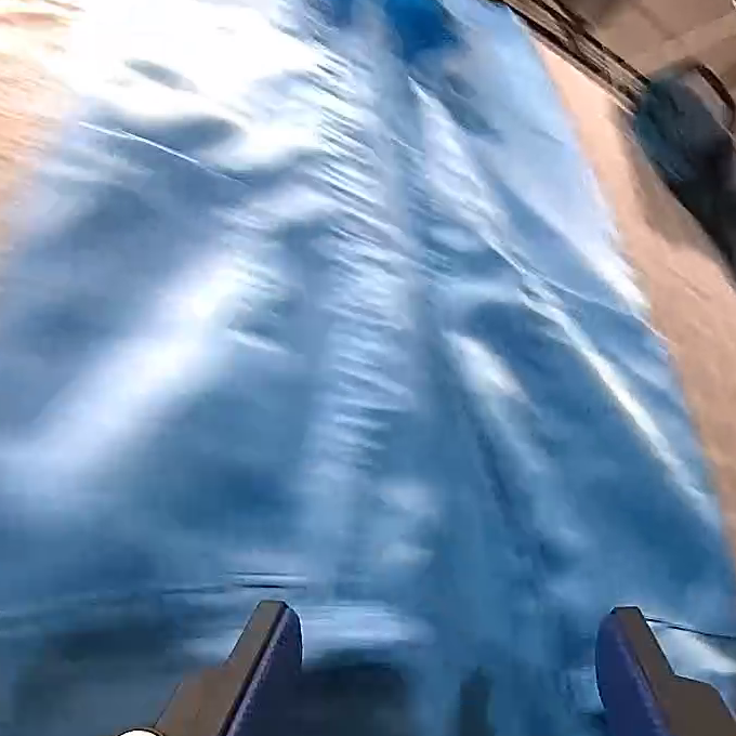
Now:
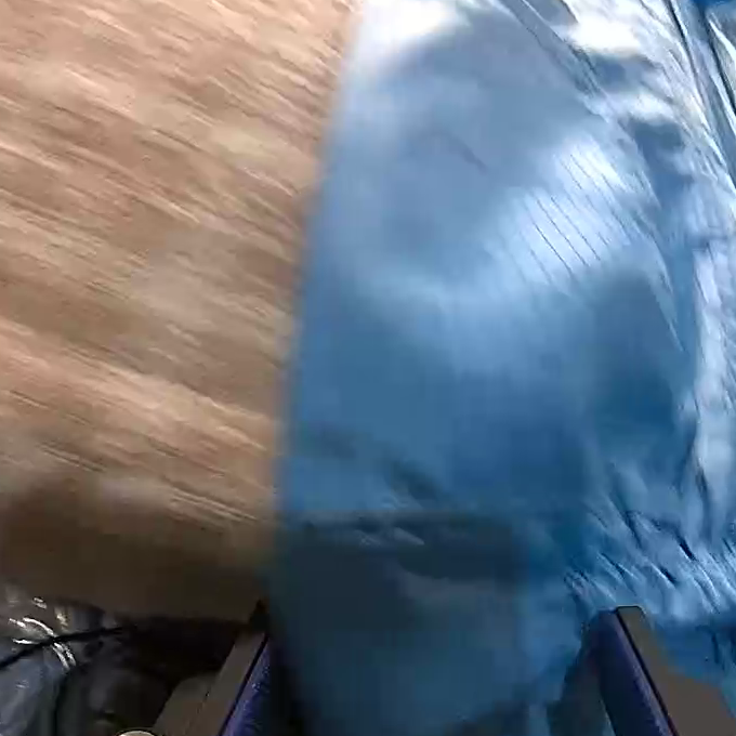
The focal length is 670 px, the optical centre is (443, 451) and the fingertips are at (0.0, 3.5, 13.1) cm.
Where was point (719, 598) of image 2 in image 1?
[337, 642]
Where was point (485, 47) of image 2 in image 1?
[122, 204]
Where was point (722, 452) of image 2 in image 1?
[335, 518]
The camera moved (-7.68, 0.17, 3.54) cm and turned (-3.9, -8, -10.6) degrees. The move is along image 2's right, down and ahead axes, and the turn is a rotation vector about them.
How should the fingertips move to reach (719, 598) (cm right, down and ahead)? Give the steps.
In image 1: (337, 642)
Lens distortion: too large to triangulate
Depth by eye ~ 14.2 cm
Right of the camera ~ 6.3 cm
Down from the camera ~ 3.4 cm
From the fingertips = (right, down, depth) - fingertips = (6.3, 3.4, 14.2) - (0.0, 3.5, 13.1) = (6.3, -0.1, 1.1) cm
Is that point where the fingertips would close? no
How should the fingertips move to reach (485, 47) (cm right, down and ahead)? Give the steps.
In image 1: (122, 204)
Lens distortion: too large to triangulate
Depth by eye ~ 17.4 cm
Right of the camera ~ 1.3 cm
Down from the camera ~ -12.1 cm
From the fingertips = (right, down, depth) - fingertips = (1.3, -12.1, 17.4) - (0.0, 3.5, 13.1) = (1.3, -15.6, 4.3) cm
Is that point where the fingertips would close? no
